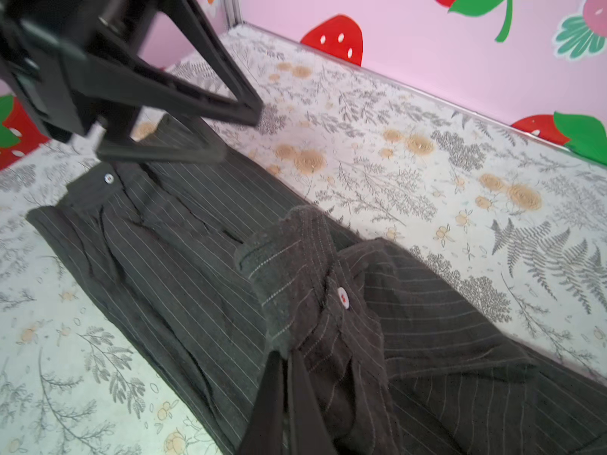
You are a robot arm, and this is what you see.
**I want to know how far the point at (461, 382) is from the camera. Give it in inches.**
Somewhere near 9.3 inches.

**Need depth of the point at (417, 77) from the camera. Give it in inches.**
About 19.0 inches from the camera.

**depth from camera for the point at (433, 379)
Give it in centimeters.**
I'd estimate 23.5 centimeters.

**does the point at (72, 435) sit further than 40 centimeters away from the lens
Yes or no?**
no

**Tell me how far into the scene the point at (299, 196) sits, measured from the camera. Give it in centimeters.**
Estimated at 32.5 centimeters.

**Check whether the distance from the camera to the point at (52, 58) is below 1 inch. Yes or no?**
no

